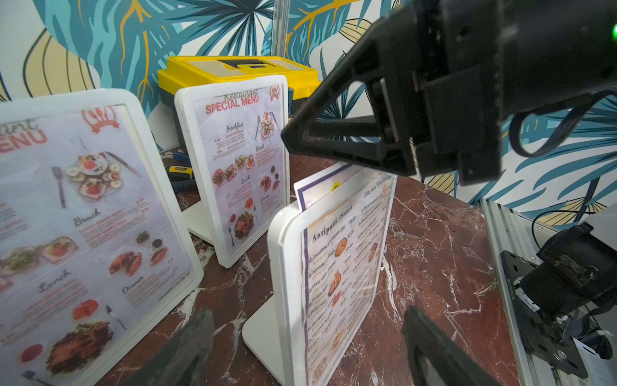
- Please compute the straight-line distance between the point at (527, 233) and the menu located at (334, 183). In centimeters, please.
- 66.6 centimeters or so.
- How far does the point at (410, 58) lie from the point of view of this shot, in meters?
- Its depth is about 0.084 meters.
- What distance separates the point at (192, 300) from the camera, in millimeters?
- Roughly 270 millimeters.
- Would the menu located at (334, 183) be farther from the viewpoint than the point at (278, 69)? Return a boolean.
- False
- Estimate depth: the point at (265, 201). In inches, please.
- 13.8 inches.
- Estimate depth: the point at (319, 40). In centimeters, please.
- Roughly 65.4 centimeters.
